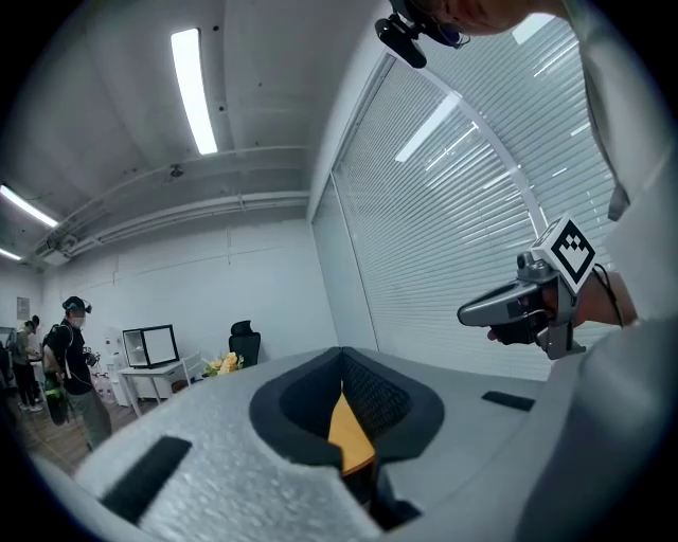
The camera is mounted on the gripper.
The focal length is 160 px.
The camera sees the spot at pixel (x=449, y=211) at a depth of 0.55 m.
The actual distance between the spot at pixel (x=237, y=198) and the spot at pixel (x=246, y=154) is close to 0.78 m.
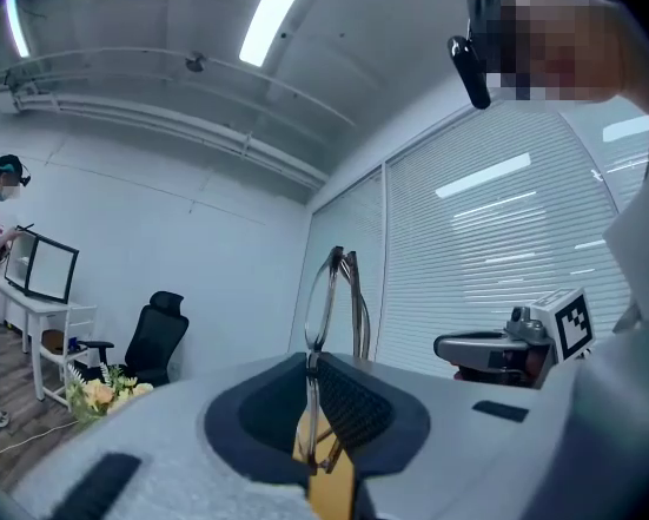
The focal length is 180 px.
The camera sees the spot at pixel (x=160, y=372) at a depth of 0.71 m.
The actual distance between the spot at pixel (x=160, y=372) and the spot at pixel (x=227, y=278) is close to 1.09 m.
